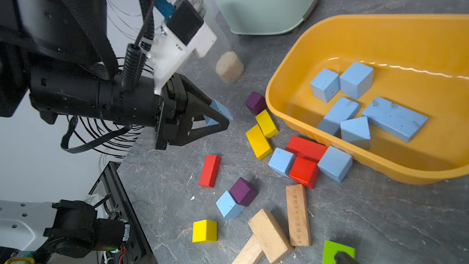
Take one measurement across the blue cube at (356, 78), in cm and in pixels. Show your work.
Actual size ≈ 3.9 cm
Edge pixels: (347, 69), (367, 89)
Apparent size = sqrt((367 - 347)^2 + (89 - 69)^2) = 28 px
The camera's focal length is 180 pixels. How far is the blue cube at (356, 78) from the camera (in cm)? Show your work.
Depth = focal length * actual size / apparent size = 180 * 3.9 / 28 = 25.1 cm
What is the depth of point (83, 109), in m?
0.189
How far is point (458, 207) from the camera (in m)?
0.183
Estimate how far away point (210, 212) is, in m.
0.342
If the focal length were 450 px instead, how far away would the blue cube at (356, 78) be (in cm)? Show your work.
Depth = focal length * actual size / apparent size = 450 * 3.9 / 28 = 62.7 cm
